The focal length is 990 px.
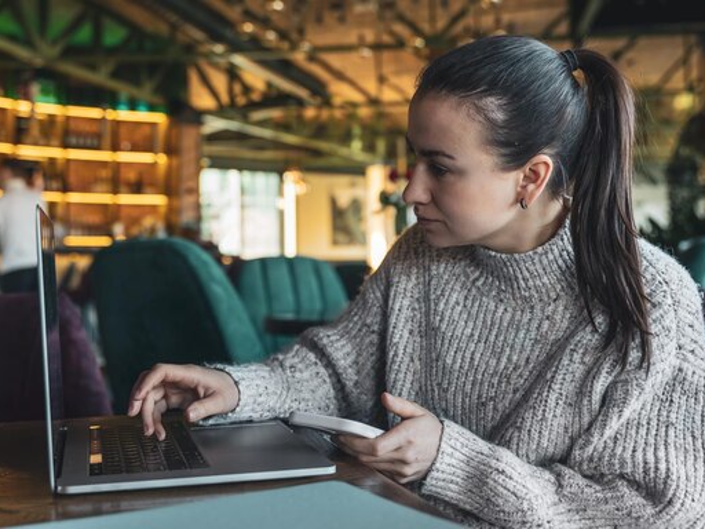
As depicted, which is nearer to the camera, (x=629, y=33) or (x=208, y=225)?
(x=629, y=33)

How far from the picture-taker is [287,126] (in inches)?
666

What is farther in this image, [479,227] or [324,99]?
[324,99]

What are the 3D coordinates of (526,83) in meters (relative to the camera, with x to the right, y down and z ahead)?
(0.21, -0.22, 1.21)

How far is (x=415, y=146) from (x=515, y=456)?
387 mm

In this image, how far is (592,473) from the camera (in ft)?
3.62

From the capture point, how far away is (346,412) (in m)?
1.47

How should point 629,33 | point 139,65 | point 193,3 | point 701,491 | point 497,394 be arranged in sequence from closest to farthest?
point 701,491, point 497,394, point 629,33, point 193,3, point 139,65

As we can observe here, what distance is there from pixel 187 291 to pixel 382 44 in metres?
7.65

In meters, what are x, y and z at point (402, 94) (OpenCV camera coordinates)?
(0.73, -2.47, 14.39)

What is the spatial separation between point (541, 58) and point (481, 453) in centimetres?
49

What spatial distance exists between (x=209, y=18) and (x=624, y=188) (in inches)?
350

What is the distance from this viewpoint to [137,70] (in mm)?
11968

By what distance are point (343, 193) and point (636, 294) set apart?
2038 cm

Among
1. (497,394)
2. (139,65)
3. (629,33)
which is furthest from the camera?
(139,65)

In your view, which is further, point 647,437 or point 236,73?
point 236,73

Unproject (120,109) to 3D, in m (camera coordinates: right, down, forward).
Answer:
(-2.75, -1.84, 11.71)

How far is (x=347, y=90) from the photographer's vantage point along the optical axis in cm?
1492

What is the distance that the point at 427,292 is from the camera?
1387 mm

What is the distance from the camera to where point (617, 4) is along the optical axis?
681cm

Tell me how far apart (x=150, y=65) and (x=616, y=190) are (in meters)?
11.5

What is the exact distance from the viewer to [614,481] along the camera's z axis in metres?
1.08

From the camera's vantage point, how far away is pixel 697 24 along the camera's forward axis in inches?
260
